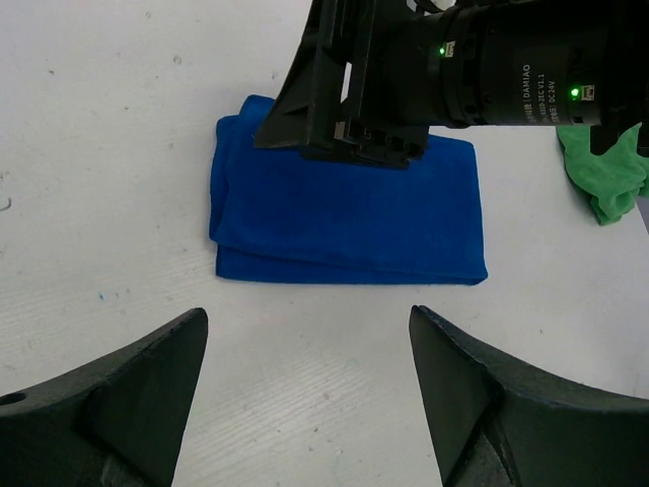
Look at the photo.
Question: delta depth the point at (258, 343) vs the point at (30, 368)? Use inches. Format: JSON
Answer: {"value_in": 2.6}

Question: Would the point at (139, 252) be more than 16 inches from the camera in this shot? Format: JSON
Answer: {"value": false}

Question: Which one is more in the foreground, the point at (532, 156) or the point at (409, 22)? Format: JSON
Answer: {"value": "point at (409, 22)"}

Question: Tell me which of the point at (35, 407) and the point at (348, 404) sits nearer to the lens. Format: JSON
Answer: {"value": "point at (35, 407)"}

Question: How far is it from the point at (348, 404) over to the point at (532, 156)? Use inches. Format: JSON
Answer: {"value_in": 16.2}

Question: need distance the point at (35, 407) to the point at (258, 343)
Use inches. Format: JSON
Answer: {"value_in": 10.8}

